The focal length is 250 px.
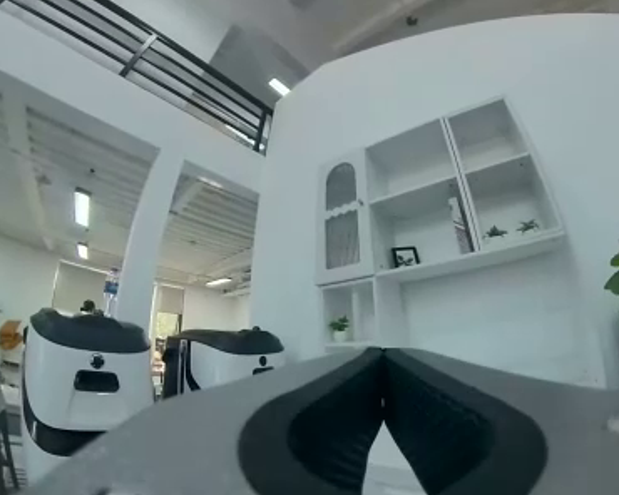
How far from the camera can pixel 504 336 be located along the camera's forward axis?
75.8 centimetres

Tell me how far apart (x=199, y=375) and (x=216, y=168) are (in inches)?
65.76

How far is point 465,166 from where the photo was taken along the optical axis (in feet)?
3.25

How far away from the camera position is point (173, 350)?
1.38 metres

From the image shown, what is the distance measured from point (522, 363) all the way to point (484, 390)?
103.1 cm

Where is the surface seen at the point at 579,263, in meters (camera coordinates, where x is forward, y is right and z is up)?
(0.586, 0.960, -0.082)

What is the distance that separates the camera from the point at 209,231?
3.72 metres

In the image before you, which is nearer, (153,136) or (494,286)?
(494,286)

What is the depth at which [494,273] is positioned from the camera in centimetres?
83.4

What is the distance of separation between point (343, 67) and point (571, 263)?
240.1cm

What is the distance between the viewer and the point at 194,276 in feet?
19.49

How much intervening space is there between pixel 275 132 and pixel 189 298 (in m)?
5.17

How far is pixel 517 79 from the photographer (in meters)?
0.85

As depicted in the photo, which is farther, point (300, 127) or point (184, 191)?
point (184, 191)

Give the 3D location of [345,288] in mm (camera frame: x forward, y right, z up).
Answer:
(1081, 151, -179)

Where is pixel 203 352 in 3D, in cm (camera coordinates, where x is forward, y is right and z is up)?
(126.0, -55.2, -52.6)

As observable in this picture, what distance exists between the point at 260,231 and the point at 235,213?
1.10 meters

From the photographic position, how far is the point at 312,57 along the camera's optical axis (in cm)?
353.3

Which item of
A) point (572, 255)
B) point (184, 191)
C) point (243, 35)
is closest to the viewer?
point (572, 255)

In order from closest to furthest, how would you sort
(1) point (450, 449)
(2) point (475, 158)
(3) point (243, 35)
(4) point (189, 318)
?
(1) point (450, 449)
(2) point (475, 158)
(3) point (243, 35)
(4) point (189, 318)

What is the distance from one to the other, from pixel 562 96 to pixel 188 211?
143.88 inches

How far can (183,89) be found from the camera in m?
2.29

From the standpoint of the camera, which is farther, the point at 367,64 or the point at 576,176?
the point at 367,64
